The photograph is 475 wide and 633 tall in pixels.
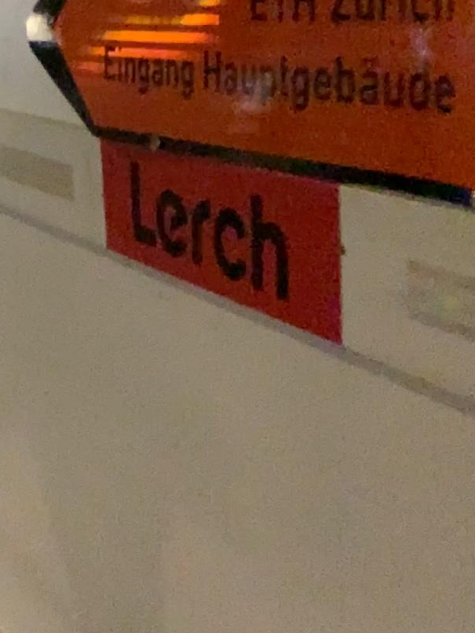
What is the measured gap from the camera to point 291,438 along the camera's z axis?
1289 mm

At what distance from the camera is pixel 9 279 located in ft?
6.50

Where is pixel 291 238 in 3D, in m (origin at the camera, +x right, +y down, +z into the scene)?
(0.05, -0.07, 1.17)

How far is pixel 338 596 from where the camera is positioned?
1.27m

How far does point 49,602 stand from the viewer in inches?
78.7

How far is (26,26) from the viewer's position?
1.62 m

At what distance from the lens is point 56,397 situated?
6.11 feet

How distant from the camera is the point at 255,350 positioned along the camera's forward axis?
1.33 metres

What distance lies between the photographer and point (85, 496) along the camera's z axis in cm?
181

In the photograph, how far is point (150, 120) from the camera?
1360 mm

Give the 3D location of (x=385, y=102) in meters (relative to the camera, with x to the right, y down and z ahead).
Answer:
(0.12, -0.18, 1.04)

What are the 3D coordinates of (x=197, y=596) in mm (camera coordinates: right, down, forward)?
(-49, 332, 1535)
